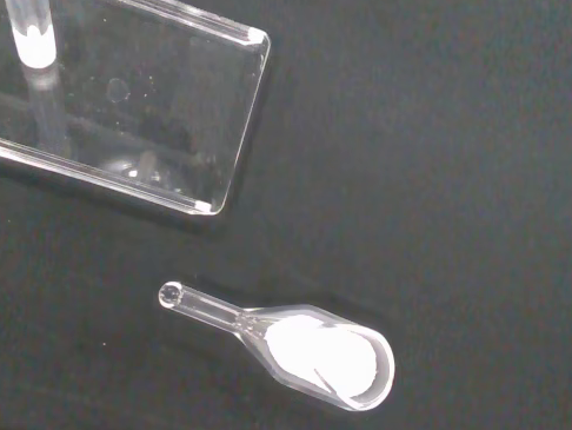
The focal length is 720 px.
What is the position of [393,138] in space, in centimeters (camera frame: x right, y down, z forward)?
(5.3, -3.8, 35.9)

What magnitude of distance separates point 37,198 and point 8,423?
93 millimetres

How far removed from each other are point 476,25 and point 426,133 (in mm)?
71

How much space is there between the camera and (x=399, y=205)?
1.152ft

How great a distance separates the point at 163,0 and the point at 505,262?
21.0cm

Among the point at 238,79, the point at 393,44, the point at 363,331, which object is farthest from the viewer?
the point at 393,44

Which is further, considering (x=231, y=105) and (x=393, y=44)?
(x=393, y=44)

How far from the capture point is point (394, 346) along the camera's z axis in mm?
334

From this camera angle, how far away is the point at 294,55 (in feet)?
1.168

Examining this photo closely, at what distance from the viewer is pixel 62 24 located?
329 mm

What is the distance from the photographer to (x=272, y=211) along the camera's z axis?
0.334m

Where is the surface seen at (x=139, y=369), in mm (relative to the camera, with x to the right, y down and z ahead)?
(-62, 65, 304)

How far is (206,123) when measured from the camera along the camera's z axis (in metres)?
0.336

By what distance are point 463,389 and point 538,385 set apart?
0.038 meters

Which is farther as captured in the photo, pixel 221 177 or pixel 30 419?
pixel 221 177

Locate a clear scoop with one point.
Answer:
(324, 352)

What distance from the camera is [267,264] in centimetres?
32.8

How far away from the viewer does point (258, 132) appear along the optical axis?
34.2 centimetres
